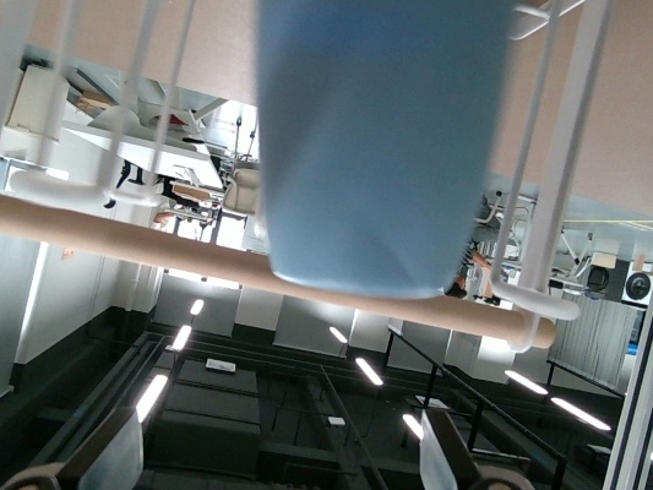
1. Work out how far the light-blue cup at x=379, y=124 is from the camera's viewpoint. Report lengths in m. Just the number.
0.134
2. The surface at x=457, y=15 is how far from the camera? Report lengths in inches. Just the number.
4.9
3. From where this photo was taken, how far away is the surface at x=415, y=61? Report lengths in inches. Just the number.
5.0
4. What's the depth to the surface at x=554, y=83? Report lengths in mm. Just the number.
334
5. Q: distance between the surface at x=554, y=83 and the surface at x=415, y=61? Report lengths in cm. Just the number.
25.4
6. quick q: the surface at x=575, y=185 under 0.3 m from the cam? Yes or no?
no
